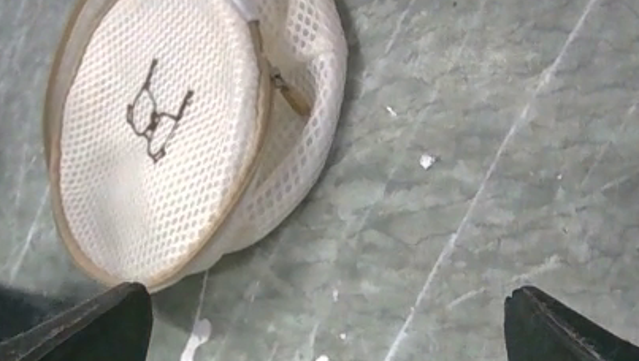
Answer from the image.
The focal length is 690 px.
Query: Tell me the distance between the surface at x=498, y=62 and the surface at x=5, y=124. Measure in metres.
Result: About 0.397 metres
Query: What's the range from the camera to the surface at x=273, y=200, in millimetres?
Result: About 302 millimetres
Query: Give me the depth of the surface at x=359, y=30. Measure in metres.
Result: About 0.311 metres
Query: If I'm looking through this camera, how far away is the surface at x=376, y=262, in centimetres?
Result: About 28.0 centimetres
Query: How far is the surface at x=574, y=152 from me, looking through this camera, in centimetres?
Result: About 23.5 centimetres
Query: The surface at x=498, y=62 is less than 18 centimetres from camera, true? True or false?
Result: False
